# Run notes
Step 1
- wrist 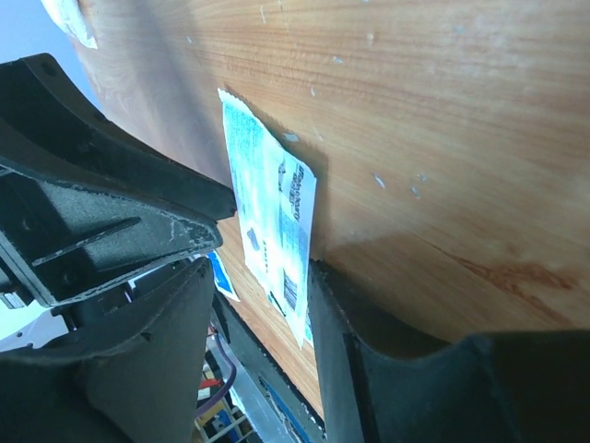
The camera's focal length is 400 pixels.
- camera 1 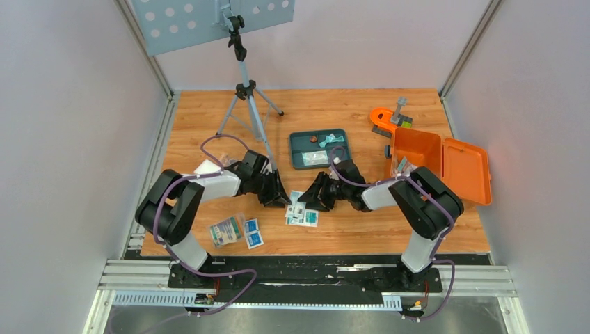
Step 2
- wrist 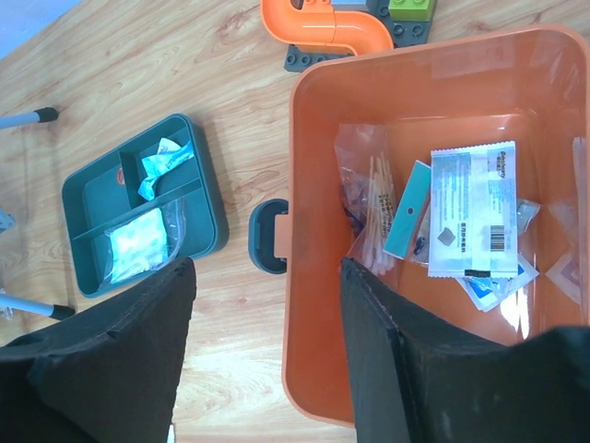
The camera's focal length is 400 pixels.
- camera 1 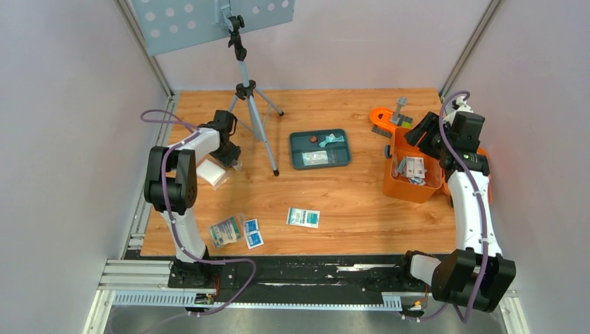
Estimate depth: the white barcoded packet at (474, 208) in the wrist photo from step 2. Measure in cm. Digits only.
29.7

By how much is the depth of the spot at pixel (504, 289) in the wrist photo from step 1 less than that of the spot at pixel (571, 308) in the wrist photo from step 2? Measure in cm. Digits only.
19.9

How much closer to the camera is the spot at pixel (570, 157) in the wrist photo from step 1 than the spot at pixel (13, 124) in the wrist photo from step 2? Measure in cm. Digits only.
43.7

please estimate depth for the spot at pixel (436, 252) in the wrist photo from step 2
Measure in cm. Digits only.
30.3

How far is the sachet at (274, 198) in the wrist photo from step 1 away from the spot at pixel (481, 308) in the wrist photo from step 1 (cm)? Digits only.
8.0

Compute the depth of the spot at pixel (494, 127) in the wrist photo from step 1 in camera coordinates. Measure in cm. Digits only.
6.4

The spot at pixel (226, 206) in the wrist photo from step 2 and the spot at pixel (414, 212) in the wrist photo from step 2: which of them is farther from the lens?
spot at pixel (226, 206) in the wrist photo from step 2

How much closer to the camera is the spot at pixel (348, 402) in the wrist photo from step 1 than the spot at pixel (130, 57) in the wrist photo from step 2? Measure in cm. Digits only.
41.8

